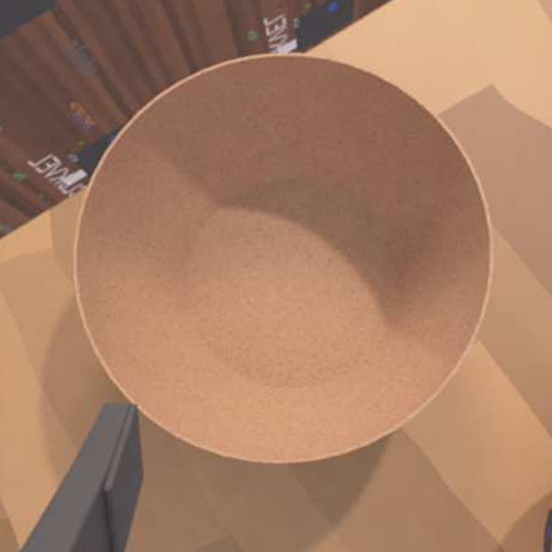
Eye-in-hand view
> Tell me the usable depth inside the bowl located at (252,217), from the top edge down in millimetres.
about 79 millimetres
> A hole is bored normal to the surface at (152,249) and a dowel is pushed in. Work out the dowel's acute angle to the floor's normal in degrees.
about 59 degrees
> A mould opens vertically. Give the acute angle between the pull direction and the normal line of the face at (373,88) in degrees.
about 86 degrees
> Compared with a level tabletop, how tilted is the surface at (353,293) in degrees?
about 0 degrees
